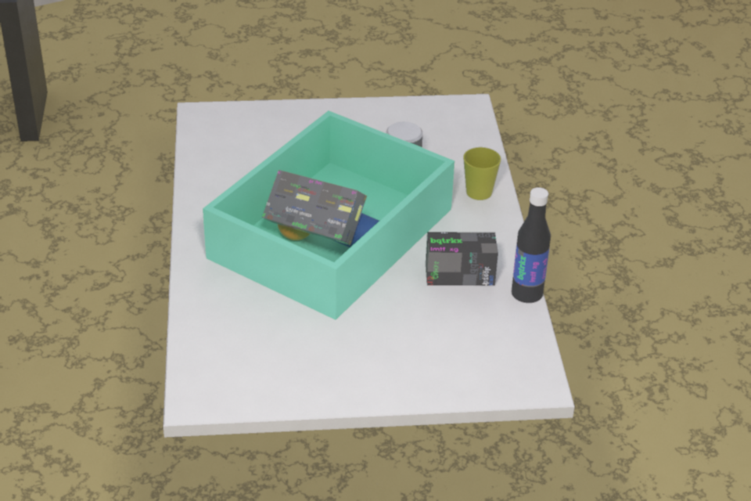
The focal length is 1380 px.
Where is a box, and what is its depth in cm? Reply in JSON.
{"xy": [314, 207], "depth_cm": 252.9}
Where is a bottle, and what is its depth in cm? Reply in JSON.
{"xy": [532, 251], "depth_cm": 244.8}
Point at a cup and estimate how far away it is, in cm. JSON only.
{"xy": [480, 171], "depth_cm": 270.7}
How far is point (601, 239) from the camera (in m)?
3.809
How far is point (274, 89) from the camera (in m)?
4.360
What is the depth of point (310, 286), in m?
2.469
